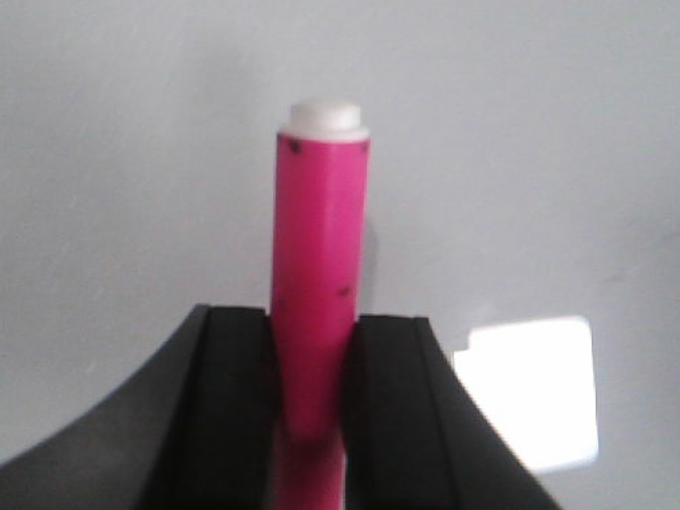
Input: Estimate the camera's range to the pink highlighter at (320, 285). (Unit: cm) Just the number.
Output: 10
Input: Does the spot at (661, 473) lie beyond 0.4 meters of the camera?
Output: No.
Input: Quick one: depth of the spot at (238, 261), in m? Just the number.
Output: 0.16
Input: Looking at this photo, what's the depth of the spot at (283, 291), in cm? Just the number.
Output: 10
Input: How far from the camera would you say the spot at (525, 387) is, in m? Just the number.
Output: 0.17
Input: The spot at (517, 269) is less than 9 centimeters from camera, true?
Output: No.
